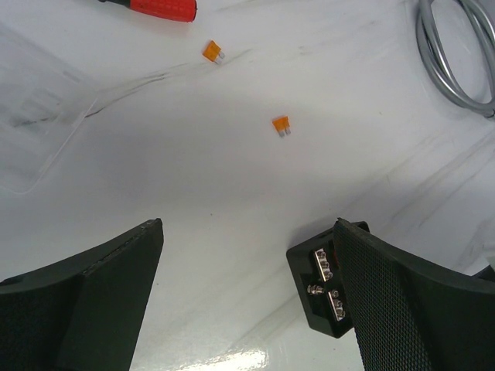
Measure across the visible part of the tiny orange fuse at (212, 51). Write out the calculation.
Physical span ≈ 1.8 cm
Edges: (206, 47), (222, 58)
Span in the image = √((222 − 206)² + (58 − 47)²) = 19 px
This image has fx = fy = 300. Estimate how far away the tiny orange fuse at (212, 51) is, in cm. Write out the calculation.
Distance = focal length × physical span ÷ span in the image = 300 × 1.8 ÷ 19 = 28.4 cm
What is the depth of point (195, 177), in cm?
26.4
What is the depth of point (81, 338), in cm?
8.0
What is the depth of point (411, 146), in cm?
43.1
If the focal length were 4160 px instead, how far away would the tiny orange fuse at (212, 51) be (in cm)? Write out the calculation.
Distance = focal length × physical span ÷ span in the image = 4160 × 1.8 ÷ 19 = 394.1 cm
